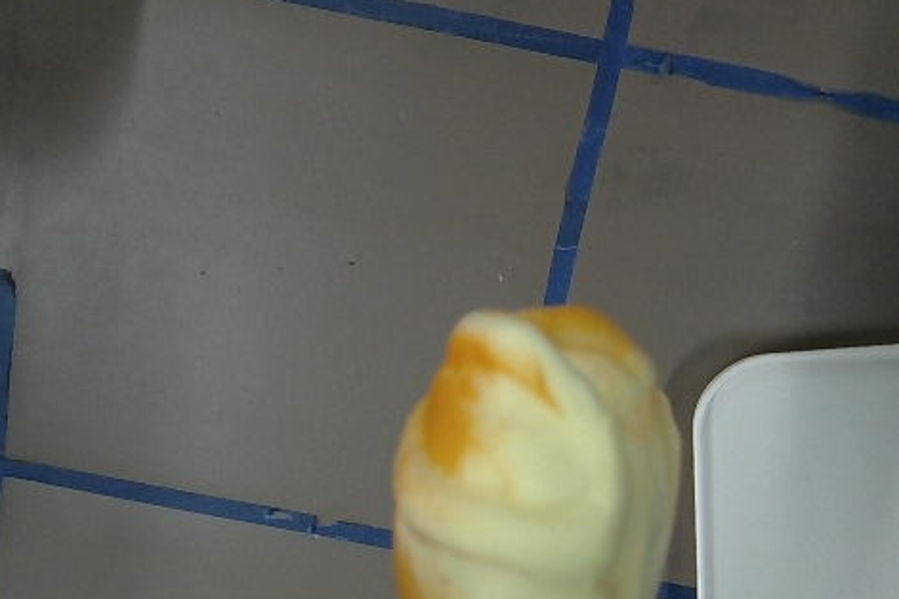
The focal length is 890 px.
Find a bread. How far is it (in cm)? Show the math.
Location: (535, 477)
Endpoints: (396, 554), (665, 554)
Size in pixels = 665 - 396 = 269 px
Actual size ≈ 4.9 cm
Depth = focal length × actual size / size in pixels = 890 × 4.9 / 269 = 16.2 cm
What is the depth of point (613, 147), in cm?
38.4
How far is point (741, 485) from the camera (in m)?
0.412
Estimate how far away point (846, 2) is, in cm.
36.8
